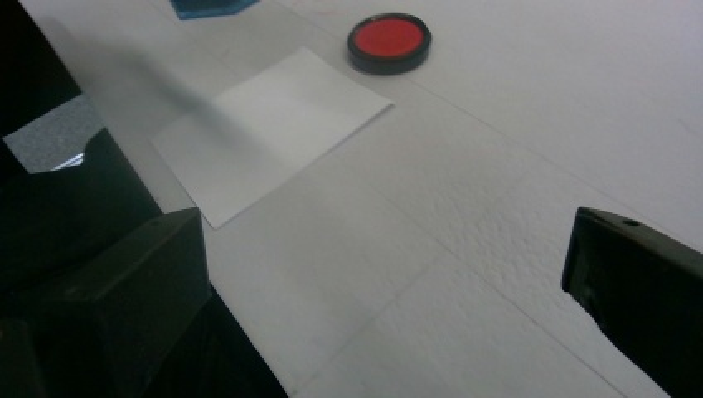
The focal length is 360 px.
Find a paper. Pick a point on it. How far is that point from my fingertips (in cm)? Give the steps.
Where the fingertips would meet: at (379, 219), depth ≈ 11.2 cm
Paper: at (236, 148), depth ≈ 25.5 cm
Ahead = object depth - fingertip depth = 25.5 - 11.2 = 14.3 cm
Right of the fingertips ≈ -9.0 cm
Down from the fingertips ≈ -4.2 cm
Total distance = √(ahead² + right² + down²) = √(14.3² + (-9.0)² + (-4.2)²) = 17.4 cm
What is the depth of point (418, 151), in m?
0.239
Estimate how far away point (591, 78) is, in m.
0.264
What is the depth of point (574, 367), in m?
0.160
